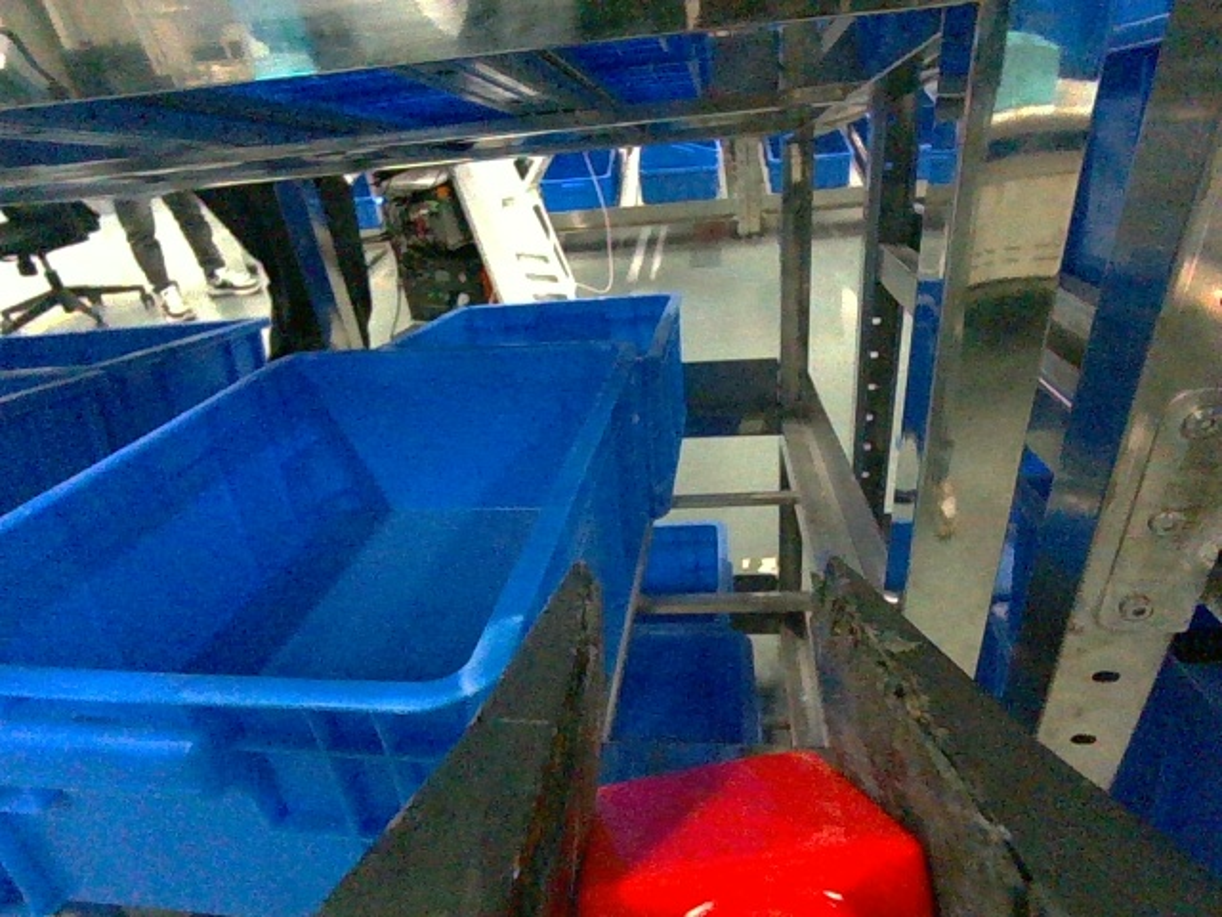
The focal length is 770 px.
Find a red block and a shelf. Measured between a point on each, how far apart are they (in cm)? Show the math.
Red block: pixel (755, 841), depth ~ 7.3 cm
Shelf: pixel (955, 383), depth ~ 28.0 cm
Offset in the image plane ~ 12.9 cm
Depth offset = 28.0 - 7.3 = 20.7 cm
Straight-line distance = sqrt(offset in the image plane**2 + depth offset**2) = sqrt(12.9**2 + 20.7**2) = 24.4 cm
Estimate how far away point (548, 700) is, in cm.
7.5
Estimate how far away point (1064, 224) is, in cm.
24.4
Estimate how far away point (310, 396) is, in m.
0.713
